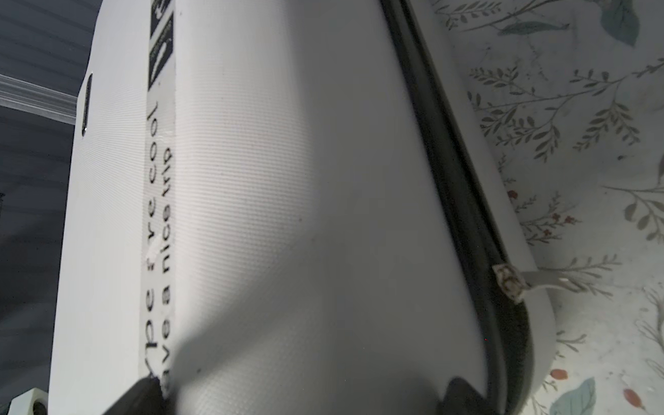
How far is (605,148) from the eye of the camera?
0.689ft

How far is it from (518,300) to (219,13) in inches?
5.57

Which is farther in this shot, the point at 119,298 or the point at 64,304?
the point at 64,304

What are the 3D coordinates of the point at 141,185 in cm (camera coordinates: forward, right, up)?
(12.8, -7.5, 0.8)

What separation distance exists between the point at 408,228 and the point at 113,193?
14.0cm

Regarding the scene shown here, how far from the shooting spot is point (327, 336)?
8.6 cm

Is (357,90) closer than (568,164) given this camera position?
Yes

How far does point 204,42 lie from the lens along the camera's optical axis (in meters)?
0.110

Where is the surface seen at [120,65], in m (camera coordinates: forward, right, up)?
(0.181, -0.119, 0.074)

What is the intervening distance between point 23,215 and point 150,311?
794 mm

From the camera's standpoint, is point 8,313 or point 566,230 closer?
point 566,230

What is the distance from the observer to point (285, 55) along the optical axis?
10.5 cm

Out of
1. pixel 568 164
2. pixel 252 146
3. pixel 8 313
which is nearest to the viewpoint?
pixel 252 146

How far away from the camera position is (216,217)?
9.4 centimetres

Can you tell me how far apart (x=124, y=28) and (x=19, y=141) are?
72.6 cm

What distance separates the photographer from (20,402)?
0.276 m

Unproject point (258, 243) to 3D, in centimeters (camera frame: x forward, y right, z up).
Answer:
(9.1, -2.0, -0.9)

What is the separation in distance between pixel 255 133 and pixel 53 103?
87.7 centimetres

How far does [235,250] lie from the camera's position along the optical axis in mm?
91

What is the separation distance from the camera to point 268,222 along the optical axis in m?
0.092

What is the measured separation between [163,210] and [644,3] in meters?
0.272

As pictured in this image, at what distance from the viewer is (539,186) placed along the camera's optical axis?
231mm

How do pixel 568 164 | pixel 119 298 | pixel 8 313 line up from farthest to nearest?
1. pixel 8 313
2. pixel 568 164
3. pixel 119 298
